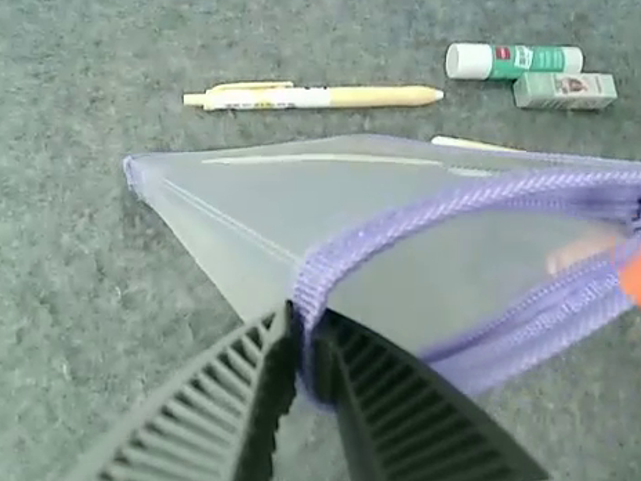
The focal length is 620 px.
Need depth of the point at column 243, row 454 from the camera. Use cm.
Roughly 9.0 cm.
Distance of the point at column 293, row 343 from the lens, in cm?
Roughly 12.6 cm.
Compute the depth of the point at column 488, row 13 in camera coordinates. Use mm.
Roughly 386 mm.
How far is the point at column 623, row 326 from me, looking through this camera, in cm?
Roughly 33.0 cm.
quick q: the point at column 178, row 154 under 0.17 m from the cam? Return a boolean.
False
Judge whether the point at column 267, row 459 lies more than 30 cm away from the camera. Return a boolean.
False
